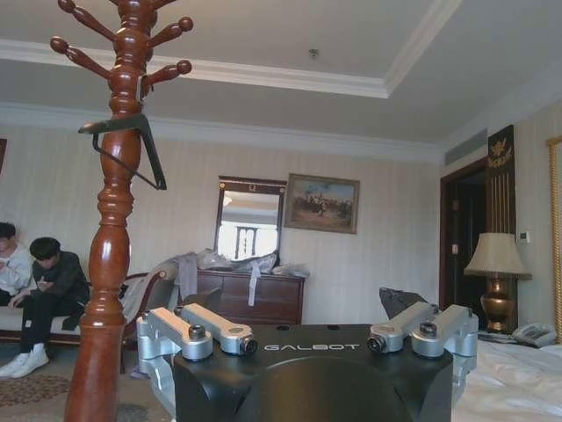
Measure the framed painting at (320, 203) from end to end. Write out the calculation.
Real size ≈ 81.9 cm
Edges: (286, 200), (357, 207)
Apparent size = √((357 − 286)² + (207 − 200)²) = 71 px
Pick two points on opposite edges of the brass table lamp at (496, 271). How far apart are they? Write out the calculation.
Real size ≈ 58.6 cm
Edges: (481, 234), (512, 311)
Apparent size = √((512 − 481)² + (311 − 234)²) = 83 px
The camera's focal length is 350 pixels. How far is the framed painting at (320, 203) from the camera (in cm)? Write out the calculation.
Depth = focal length × real size ÷ apparent size = 350 × 81.9 ÷ 71 = 403.7 cm
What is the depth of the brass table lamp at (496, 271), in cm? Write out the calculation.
Depth = focal length × real size ÷ apparent size = 350 × 58.6 ÷ 83 = 247.1 cm
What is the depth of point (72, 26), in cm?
262.2
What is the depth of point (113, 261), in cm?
72.9
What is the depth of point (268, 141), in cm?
398.8
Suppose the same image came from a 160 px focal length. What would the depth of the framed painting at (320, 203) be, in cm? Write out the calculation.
Depth = focal length × real size ÷ apparent size = 160 × 81.9 ÷ 71 = 184.6 cm
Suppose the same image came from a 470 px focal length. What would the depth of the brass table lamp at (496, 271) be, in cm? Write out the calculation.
Depth = focal length × real size ÷ apparent size = 470 × 58.6 ÷ 83 = 331.8 cm
